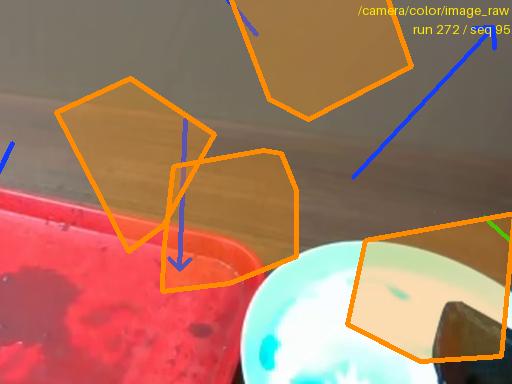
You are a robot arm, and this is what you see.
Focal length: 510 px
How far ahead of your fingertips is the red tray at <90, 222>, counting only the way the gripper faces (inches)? 11.4
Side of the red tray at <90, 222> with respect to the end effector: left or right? left
